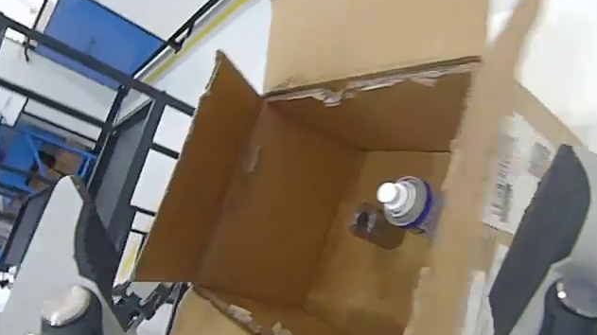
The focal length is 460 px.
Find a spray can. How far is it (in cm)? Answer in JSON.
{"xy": [407, 202], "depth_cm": 43.1}
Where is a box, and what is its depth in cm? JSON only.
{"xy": [386, 77], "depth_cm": 38.2}
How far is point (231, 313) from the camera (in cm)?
42.0
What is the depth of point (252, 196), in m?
0.53
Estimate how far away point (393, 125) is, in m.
0.47
